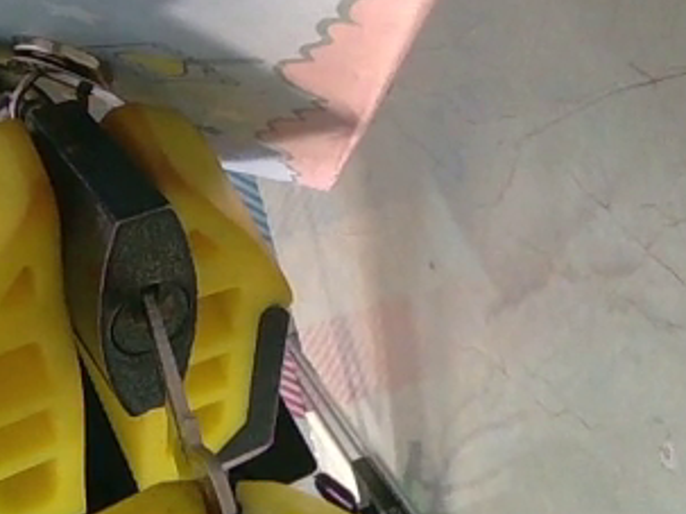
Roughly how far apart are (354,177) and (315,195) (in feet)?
0.315

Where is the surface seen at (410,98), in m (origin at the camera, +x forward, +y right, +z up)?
(0.313, 0.023, 0.055)

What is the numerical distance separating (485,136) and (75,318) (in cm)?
17.2

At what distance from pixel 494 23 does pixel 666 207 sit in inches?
2.81

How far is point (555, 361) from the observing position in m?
0.267

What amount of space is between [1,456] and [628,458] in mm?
172

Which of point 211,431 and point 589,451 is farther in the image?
point 589,451

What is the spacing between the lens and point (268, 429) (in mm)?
156

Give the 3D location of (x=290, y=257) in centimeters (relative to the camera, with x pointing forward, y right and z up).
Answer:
(65.6, -3.9, 0.0)

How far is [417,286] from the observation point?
0.374 metres

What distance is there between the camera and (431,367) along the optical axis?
1.293 feet

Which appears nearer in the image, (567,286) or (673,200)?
(673,200)

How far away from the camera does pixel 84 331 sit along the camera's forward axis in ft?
0.370

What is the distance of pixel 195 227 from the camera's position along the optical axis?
0.119 metres

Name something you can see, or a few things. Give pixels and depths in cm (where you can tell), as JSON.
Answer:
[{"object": "thin silvery key", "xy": [179, 406]}, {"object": "tiny dark padlock", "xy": [134, 261], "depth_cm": 10.4}]

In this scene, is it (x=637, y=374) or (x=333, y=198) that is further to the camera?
(x=333, y=198)

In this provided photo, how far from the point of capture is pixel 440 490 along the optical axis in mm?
443

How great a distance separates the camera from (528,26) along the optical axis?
0.218m
